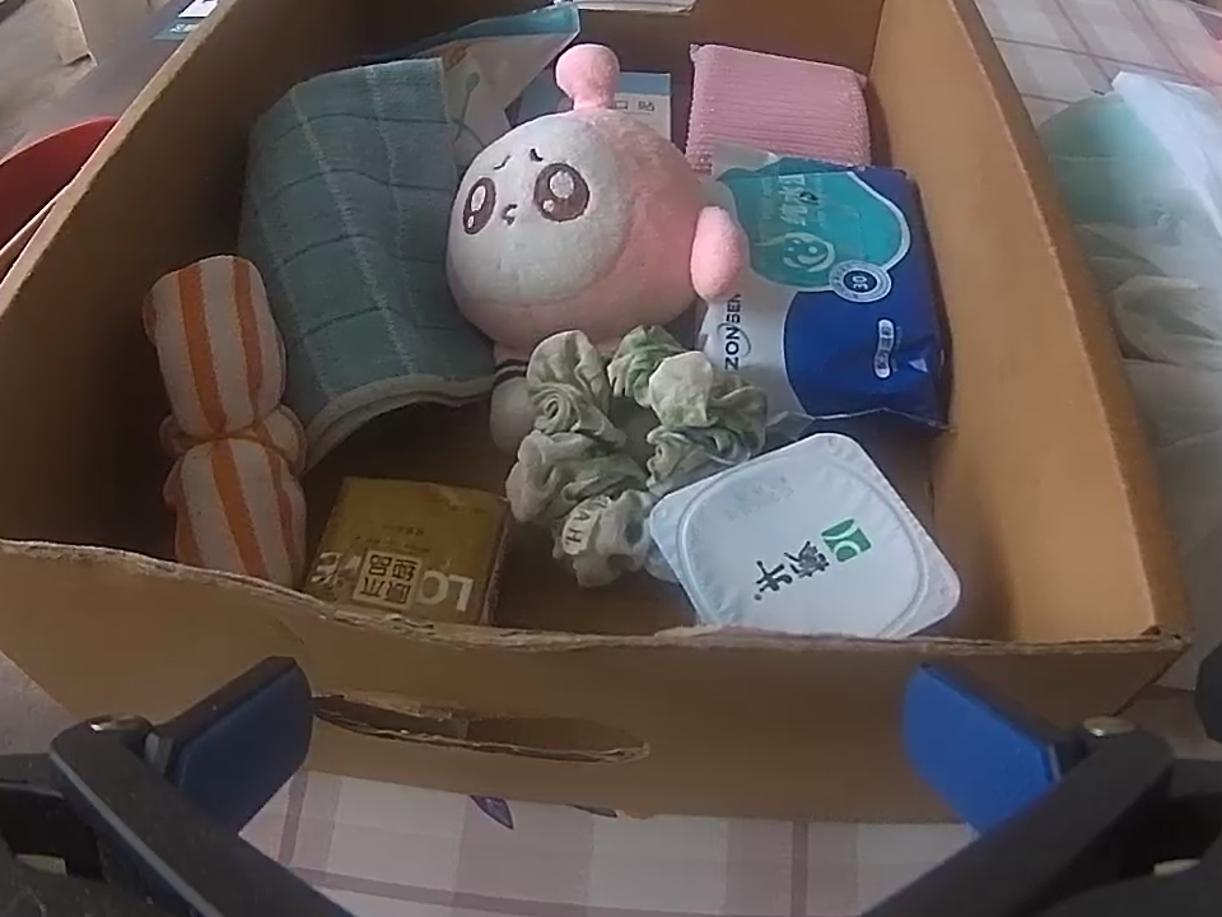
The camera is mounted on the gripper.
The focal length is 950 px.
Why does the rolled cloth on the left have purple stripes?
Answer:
Its stripes are actually orange, not purple.
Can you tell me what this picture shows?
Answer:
A gripper with blue-tipped jaws is in front of an open cardboard box holding a plush toy, cloths, a scrunchie, a white container with a sealed lid and several packaged items.
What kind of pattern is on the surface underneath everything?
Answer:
A pale plaid pattern
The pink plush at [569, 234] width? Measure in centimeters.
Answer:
I'd estimate 9.2 cm.
